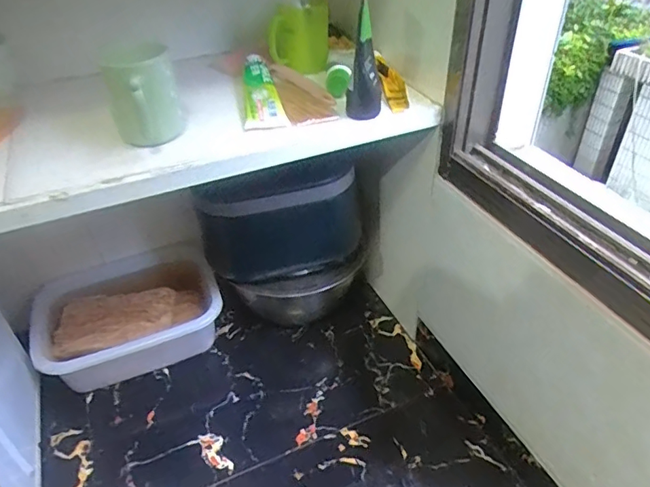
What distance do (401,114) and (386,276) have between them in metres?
0.366

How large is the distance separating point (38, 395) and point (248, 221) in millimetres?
421

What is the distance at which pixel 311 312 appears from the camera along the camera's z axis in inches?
36.01

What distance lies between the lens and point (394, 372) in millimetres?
864

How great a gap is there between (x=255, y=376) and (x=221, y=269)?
0.195 m

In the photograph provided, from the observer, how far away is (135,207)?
53.1 cm

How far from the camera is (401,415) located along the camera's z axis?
2.653ft

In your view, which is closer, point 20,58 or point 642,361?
point 20,58

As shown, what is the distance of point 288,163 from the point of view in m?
0.571

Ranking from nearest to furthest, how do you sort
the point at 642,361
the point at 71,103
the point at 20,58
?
the point at 20,58, the point at 642,361, the point at 71,103

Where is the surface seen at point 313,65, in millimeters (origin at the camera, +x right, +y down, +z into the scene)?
(-16, -240, 675)

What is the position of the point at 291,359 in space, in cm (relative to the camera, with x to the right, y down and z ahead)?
(-6.0, 20.5, 88.3)

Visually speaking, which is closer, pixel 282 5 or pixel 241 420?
pixel 282 5

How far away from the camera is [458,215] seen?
0.673 metres

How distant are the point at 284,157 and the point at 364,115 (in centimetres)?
10.9

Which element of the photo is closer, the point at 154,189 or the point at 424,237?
the point at 154,189

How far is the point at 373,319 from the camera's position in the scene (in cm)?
93.9

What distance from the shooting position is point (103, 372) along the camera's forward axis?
78.5 centimetres

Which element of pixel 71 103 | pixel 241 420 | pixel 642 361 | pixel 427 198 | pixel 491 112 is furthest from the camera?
pixel 241 420

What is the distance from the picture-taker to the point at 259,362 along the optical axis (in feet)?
2.887

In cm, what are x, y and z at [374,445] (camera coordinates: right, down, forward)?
(7.7, 31.3, 77.6)

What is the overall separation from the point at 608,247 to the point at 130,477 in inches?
27.45

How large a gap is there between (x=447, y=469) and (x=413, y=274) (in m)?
0.302
